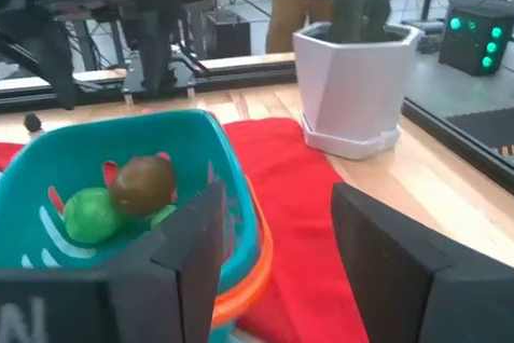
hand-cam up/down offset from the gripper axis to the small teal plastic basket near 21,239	9.2cm down
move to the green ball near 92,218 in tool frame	14.0cm left; 10.3cm down; 15.7cm forward
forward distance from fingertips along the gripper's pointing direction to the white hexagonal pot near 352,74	28.6cm
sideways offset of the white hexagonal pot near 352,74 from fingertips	10.5cm right
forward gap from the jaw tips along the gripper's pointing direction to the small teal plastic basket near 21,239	11.1cm
